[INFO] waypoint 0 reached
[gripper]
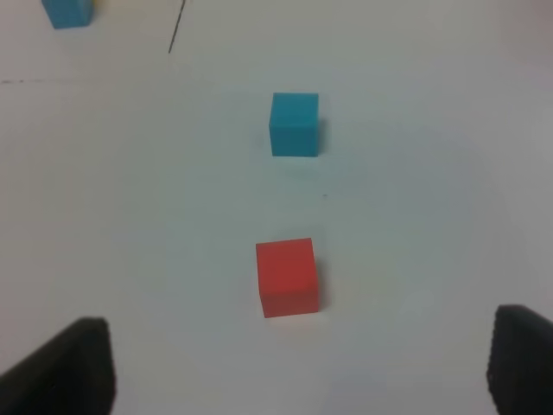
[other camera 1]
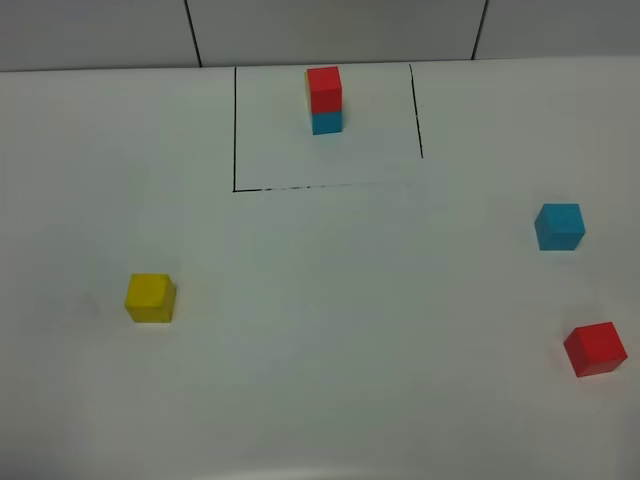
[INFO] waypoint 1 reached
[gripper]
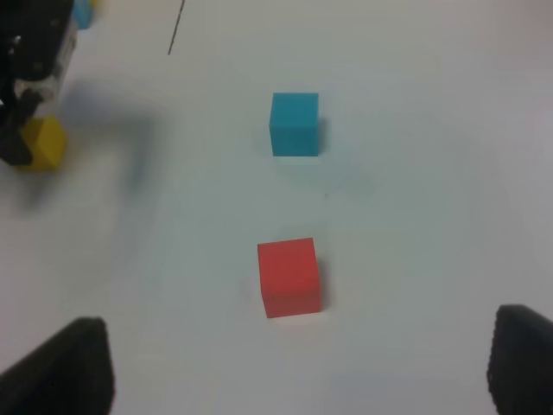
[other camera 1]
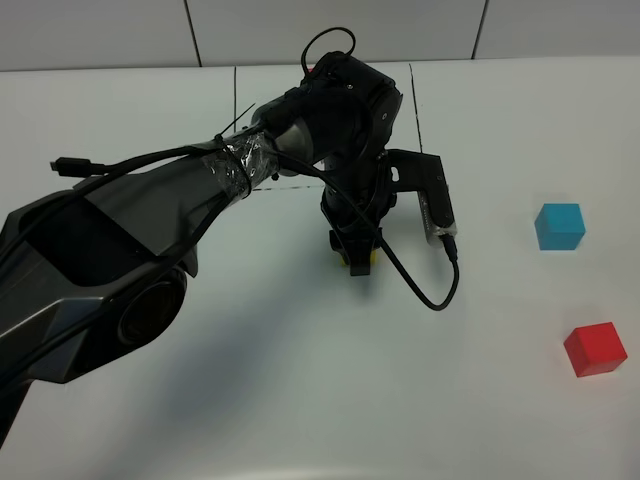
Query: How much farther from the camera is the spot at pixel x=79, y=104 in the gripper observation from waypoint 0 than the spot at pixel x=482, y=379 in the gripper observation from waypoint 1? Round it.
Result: 7 inches
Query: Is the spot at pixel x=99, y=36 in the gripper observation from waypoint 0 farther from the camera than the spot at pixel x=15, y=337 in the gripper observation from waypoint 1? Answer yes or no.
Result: yes
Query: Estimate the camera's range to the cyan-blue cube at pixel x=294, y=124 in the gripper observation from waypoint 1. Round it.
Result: 17 inches
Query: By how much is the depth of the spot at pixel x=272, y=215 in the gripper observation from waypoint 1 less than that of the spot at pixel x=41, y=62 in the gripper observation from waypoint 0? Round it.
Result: 5 inches
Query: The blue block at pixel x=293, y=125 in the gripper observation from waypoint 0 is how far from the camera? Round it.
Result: 17 inches
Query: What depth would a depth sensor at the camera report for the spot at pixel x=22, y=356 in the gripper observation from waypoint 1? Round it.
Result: 15 inches
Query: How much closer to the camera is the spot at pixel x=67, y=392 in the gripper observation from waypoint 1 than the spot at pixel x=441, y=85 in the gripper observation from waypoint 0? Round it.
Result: 17 inches
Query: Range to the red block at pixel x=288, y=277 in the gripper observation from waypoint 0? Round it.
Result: 14 inches
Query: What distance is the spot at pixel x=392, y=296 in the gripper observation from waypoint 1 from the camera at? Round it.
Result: 15 inches
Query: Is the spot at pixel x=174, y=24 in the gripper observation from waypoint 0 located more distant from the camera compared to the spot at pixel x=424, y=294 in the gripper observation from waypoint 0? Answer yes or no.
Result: yes
